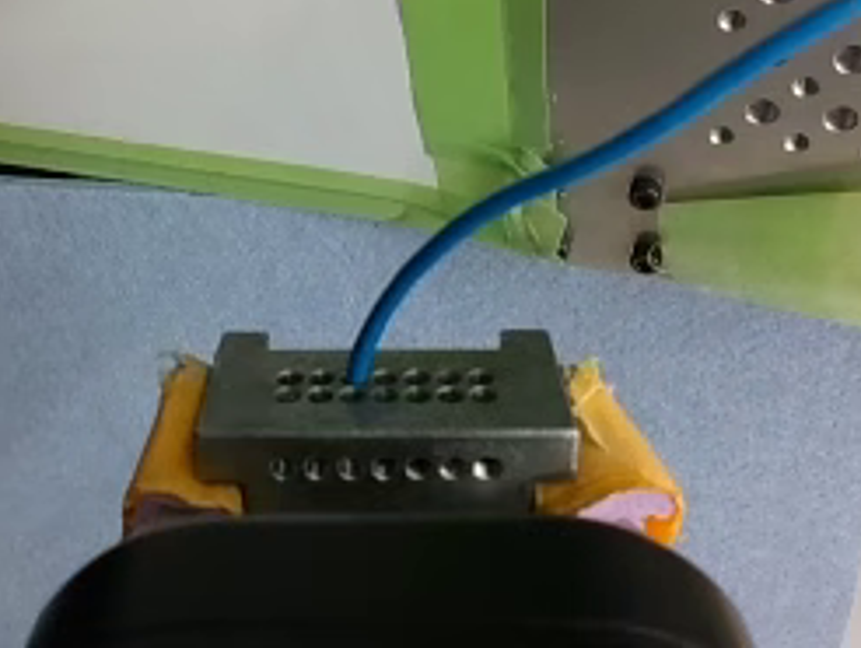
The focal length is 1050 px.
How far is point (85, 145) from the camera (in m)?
0.432
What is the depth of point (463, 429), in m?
0.115
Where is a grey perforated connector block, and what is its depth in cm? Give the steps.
Location: (446, 439)
Edges: (201, 423), (572, 423)
Apparent size = 572 − 201 = 371 px
Physical size ≈ 4.1 cm
Distance = focal length × physical size ÷ apparent size = 1050 × 4.1 ÷ 371 = 11.6 cm
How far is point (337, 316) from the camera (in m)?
0.460
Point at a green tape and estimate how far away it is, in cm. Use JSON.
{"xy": [820, 253], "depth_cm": 31.5}
